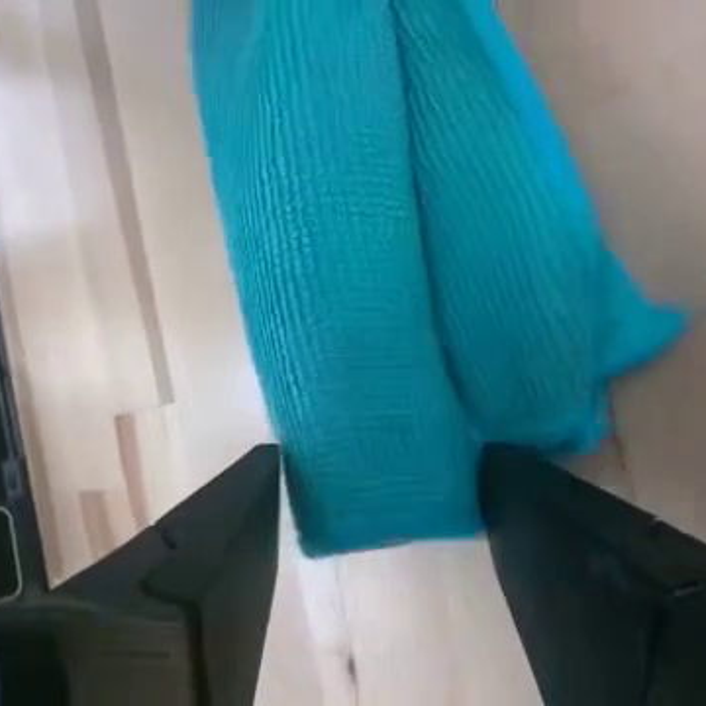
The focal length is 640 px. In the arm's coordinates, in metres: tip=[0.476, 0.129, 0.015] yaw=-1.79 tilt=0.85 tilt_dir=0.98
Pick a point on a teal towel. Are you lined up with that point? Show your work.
Teal towel: at (450, 316)
Spot straight below the gripper: (381, 464)
Gap right in the picture ~ 0.007 m
Gap up in the picture ~ 0.025 m
Picture right, in the arm's axes = (cos(yaw), sin(yaw)) = (cos(-1.79), sin(-1.79)) = (-0.217, -0.976)
Picture up, in the arm's axes = (-sin(yaw), cos(yaw)) = (0.976, -0.217)
Move = gap right * picture right + gap up * picture up = 0.007 * (-0.217, -0.976) + 0.025 * (0.976, -0.217) = (0.023, -0.012) m
Target = tip + move = (0.476, 0.129) + (0.023, -0.012) = (0.499, 0.117) m
Length of the move = sqrt(0.023**2 + (-0.012)**2) = 0.026 m
Lined up (within 0.02 m)? 0.026 >= 0.02, so no
